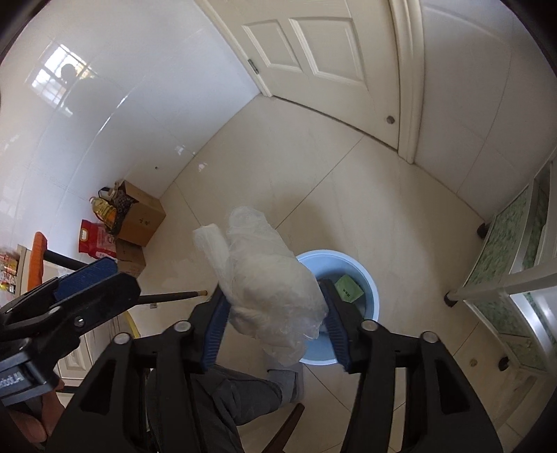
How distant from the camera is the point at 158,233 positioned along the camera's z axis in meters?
1.169

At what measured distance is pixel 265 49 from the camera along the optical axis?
75.0cm

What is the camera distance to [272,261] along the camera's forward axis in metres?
0.100

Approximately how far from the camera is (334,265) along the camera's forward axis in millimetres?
519

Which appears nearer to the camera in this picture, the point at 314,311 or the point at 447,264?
the point at 314,311

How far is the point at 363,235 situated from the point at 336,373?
489 millimetres

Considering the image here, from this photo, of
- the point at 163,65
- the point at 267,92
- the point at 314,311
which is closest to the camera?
the point at 314,311

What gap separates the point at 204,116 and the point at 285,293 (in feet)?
4.361

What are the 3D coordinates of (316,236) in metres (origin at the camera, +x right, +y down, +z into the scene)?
(0.157, 0.027, 0.778)

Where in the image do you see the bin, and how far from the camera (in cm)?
(366,275), 40.5 cm

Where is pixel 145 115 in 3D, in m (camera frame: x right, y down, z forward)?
(-0.692, -0.615, 0.890)

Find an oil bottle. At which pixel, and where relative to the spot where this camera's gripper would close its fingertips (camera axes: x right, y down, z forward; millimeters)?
(106,213), offset (-932, -128, 802)

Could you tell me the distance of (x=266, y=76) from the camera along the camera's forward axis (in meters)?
0.989

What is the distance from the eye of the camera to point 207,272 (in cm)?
92.1

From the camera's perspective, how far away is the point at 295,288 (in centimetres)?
9.1

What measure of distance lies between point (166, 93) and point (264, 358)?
4.405 ft

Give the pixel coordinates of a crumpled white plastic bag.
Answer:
(272,289)

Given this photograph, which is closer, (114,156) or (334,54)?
(334,54)

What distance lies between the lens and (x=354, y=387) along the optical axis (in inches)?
21.15

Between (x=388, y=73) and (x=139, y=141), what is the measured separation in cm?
121.1

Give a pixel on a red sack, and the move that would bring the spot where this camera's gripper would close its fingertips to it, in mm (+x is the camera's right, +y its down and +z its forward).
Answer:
(92, 240), offset (-1063, 31, 798)
